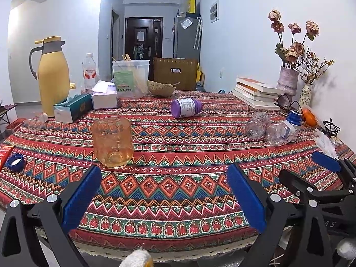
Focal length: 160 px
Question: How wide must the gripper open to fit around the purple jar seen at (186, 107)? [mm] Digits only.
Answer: 65

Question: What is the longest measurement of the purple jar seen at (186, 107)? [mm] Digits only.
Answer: 110

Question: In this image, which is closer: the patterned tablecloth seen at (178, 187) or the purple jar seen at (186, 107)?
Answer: patterned tablecloth

